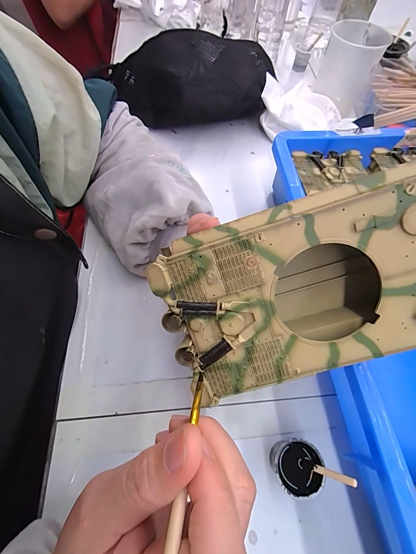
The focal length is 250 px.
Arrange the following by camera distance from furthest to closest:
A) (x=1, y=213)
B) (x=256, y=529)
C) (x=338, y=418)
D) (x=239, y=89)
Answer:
(x=239, y=89) > (x=338, y=418) > (x=256, y=529) > (x=1, y=213)

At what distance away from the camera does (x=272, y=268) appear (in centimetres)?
13.4

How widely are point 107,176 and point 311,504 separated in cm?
35.7

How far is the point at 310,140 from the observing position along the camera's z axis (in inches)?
11.89

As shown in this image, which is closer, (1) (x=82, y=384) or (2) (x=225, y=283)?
(2) (x=225, y=283)

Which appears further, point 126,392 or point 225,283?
point 126,392

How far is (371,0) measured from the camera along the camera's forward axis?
0.465 meters

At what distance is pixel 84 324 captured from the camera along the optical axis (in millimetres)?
267

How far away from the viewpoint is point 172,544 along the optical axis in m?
0.079

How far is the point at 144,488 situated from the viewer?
9.0cm

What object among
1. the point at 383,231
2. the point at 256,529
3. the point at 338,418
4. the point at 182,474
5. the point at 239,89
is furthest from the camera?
the point at 239,89

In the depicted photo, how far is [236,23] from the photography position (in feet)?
1.316

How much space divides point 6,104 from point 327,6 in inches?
33.03

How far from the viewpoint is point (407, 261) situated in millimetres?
128

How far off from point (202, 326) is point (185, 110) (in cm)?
34.0

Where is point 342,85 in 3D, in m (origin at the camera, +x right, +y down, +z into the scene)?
(0.237, -0.338, 0.444)

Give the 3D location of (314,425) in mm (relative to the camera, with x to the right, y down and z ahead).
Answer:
(98, 137, 232)

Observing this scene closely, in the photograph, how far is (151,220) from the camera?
22.9cm

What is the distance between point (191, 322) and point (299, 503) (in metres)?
0.193

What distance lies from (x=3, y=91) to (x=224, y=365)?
0.245 metres

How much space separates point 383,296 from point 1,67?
0.949ft

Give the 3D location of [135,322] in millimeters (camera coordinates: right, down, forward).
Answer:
(-77, 49, 271)
